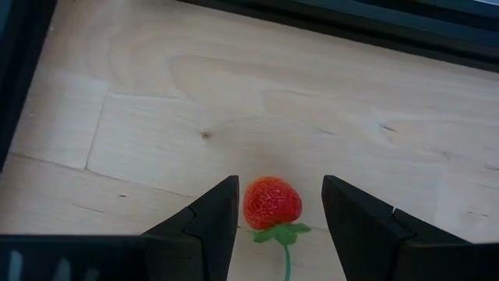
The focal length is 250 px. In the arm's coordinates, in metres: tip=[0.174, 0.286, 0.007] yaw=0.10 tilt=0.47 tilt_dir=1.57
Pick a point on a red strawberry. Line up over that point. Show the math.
Red strawberry: pixel (272, 204)
Going straight down, the gripper lands at: (274, 186)
Offset right in the picture ≈ -0.001 m
Offset up in the picture ≈ -0.008 m
Picture right, in the arm's axes = (cos(yaw), sin(yaw)) = (cos(0.10), sin(0.10)) = (0.995, 0.100)
Picture up, in the arm's axes = (-sin(yaw), cos(yaw)) = (-0.100, 0.995)
Move = offset right × picture right + offset up × picture up = -0.001 × (0.995, 0.100) + (-0.008) × (-0.100, 0.995) = (0.000, -0.008) m
Goal = tip + move = (0.174, 0.286) + (0.000, -0.008) = (0.174, 0.278) m
Length of the move = √(0.000² + (-0.008)²) = 0.008 m
Already lined up (within 0.02 m)? 0.008 < 0.02, so yes
